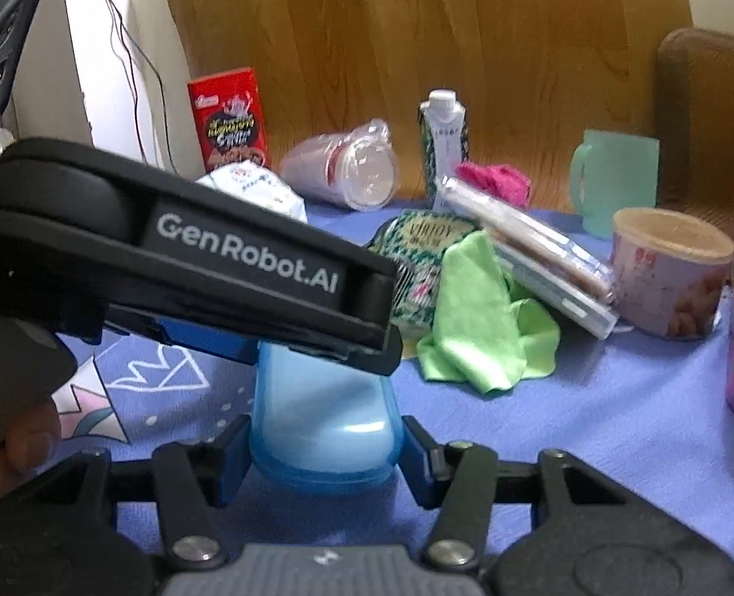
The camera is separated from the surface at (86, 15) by 0.53 m.
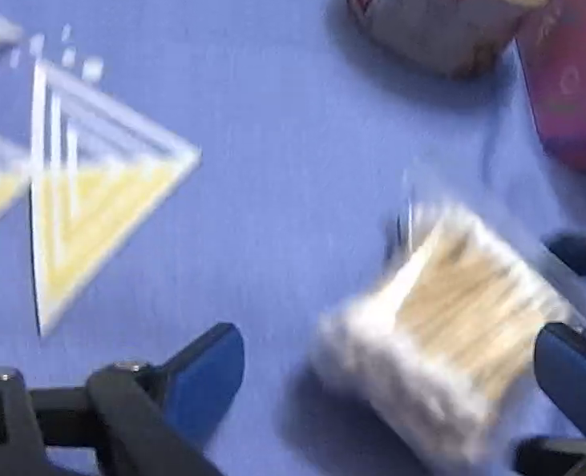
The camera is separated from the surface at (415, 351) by 0.15 m.
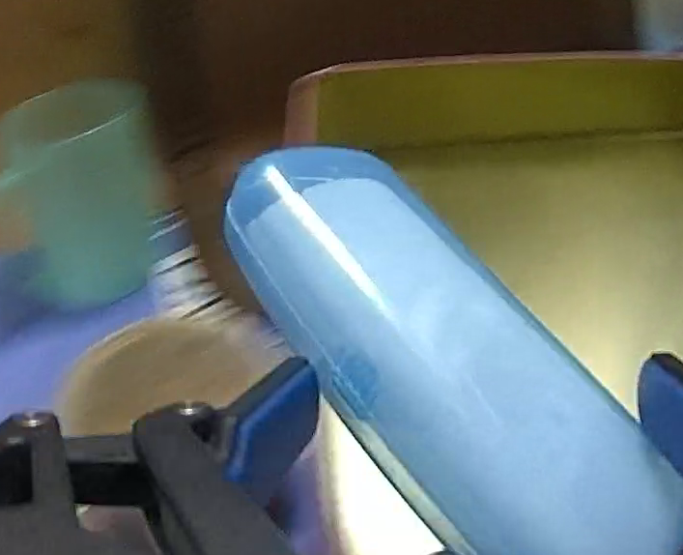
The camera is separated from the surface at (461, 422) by 0.12 m.
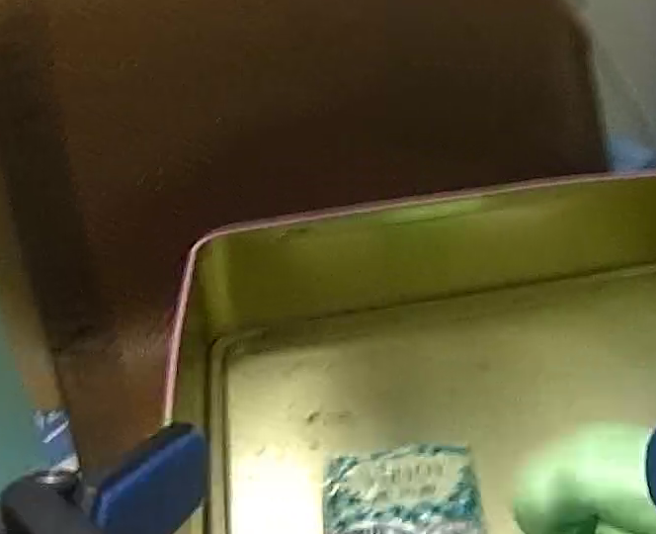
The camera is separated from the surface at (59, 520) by 0.08 m.
